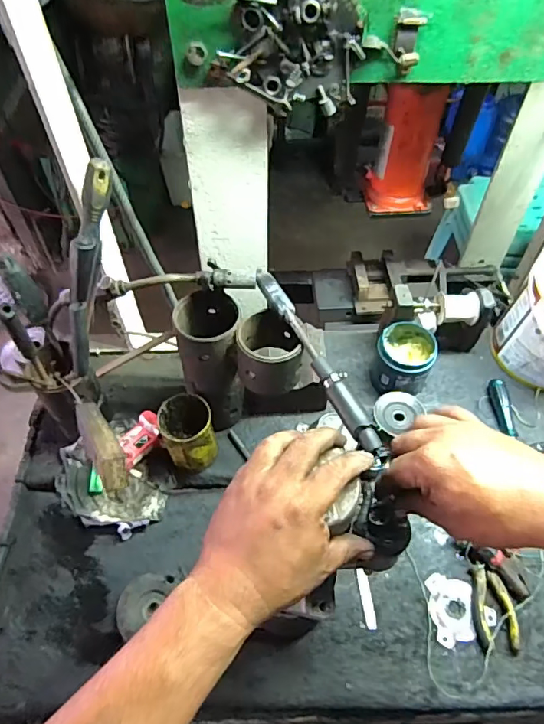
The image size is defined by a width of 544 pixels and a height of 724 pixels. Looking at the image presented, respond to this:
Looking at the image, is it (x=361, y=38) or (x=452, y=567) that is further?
(x=452, y=567)

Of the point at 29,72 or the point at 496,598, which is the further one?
the point at 496,598

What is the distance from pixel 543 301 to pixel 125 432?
2.186 feet

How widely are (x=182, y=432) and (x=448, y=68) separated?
64.0 cm

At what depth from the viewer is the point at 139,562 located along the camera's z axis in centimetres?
69.4

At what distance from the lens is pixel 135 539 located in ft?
2.312

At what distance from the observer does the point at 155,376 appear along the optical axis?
0.877 m

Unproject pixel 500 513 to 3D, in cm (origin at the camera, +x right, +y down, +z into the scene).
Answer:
(15.4, 10.2, 33.5)

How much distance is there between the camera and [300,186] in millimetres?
2716

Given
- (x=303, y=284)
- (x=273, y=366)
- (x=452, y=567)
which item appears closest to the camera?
(x=273, y=366)

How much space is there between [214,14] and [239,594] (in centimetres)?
64.6

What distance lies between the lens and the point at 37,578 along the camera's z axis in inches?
26.46

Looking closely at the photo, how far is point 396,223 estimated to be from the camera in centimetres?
234.5

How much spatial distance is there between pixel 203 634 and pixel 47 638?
40.2cm

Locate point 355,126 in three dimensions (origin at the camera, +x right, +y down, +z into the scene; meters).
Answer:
(0.148, -0.416, 0.862)

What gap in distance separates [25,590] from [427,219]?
2218 mm

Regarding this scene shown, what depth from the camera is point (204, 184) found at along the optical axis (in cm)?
80.1

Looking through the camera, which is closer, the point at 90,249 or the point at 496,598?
the point at 90,249

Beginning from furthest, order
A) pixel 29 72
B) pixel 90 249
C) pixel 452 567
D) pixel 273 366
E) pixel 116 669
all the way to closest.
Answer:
pixel 452 567, pixel 273 366, pixel 90 249, pixel 29 72, pixel 116 669

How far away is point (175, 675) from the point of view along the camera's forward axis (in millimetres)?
331

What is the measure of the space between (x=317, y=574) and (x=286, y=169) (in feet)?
8.424

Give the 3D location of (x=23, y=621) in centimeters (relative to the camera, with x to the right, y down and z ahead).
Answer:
(-32.1, 33.6, 64.2)

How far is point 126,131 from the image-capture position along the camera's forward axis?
201.9cm
